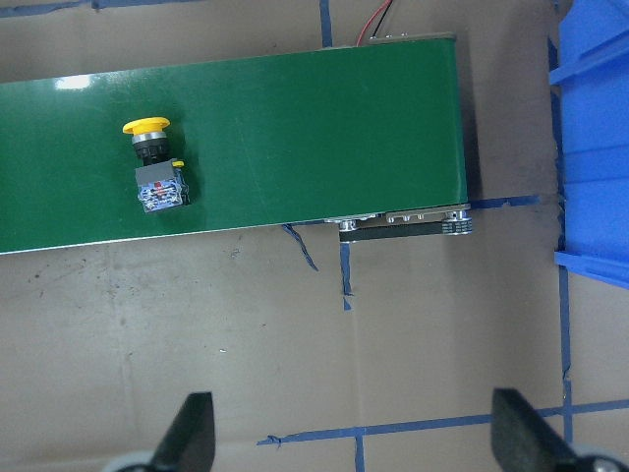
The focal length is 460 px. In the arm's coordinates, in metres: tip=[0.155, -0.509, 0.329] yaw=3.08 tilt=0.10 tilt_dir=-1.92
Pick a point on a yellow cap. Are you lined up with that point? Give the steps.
Yellow cap: at (147, 125)
Spot straight below the gripper: (319, 286)
Gap right in the picture ≈ -0.149 m
Gap up in the picture ≈ 0.154 m
Picture right, in the arm's axes = (cos(yaw), sin(yaw)) = (cos(3.08), sin(3.08)) = (-0.998, 0.062)
Picture up, in the arm's axes = (-sin(yaw), cos(yaw)) = (-0.062, -0.998)
Move = gap right · picture right + gap up · picture up = -0.149 · (-0.998, 0.062) + 0.154 · (-0.062, -0.998) = (0.139, -0.163) m
Goal = tip + move = (0.155, -0.509) + (0.139, -0.163) = (0.294, -0.672) m
Length of the move = √(0.139² + (-0.163)²) = 0.214 m
Lined up (within 0.02 m)? 0.214 ≥ 0.02, so no
